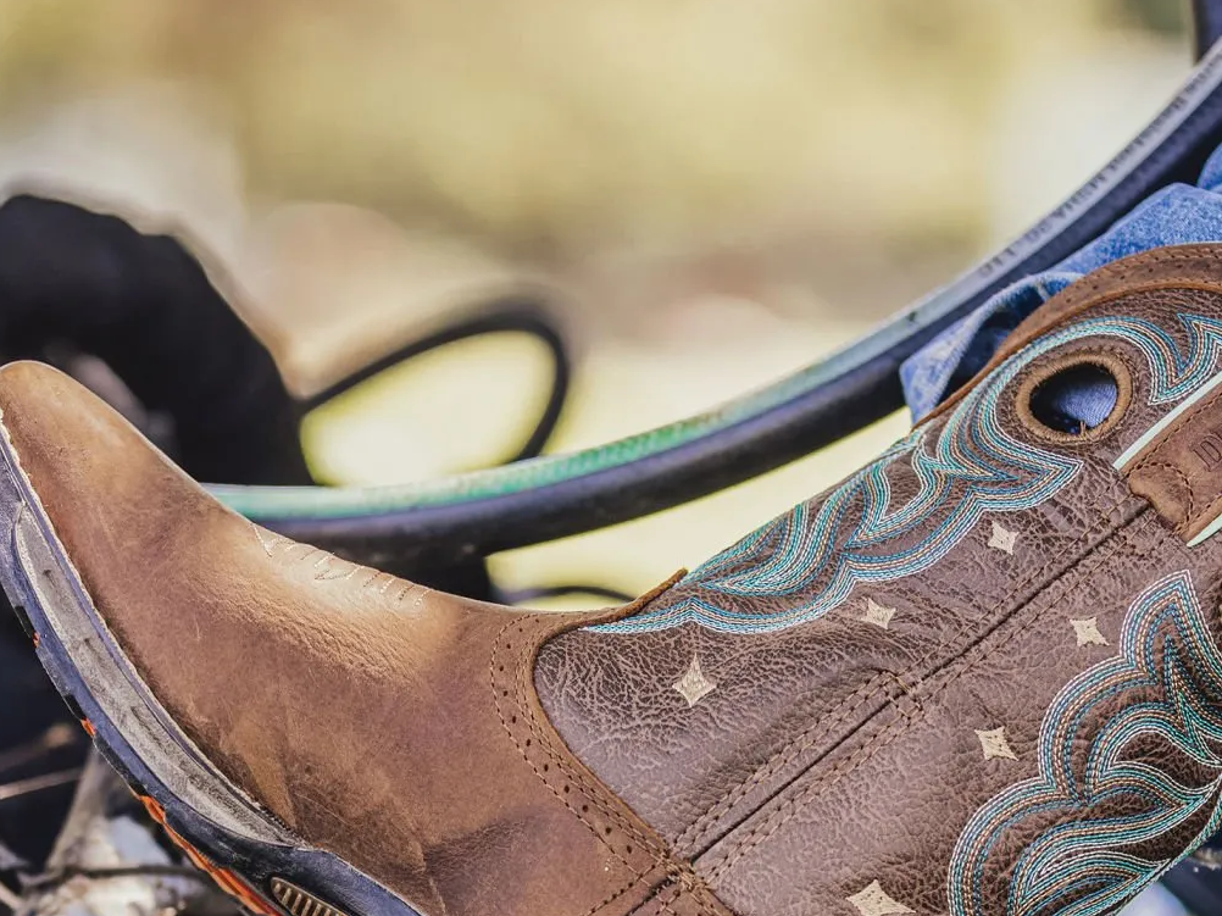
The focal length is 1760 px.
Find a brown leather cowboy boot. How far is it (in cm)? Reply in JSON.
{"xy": [767, 738], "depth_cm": 43.4}
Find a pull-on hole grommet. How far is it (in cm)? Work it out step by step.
Location: (1073, 397)
Edge pixels: (1018, 415), (1129, 379)
Size in pixels = √((1129 - 1018)² + (415 - 379)²) = 117 px
Real size ≈ 3.0 cm
Depth = focal length · real size / size in pixels = 1760 · 3.0 / 117 = 45.1 cm
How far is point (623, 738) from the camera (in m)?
0.439
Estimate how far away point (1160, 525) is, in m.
0.432
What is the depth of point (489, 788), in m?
0.441
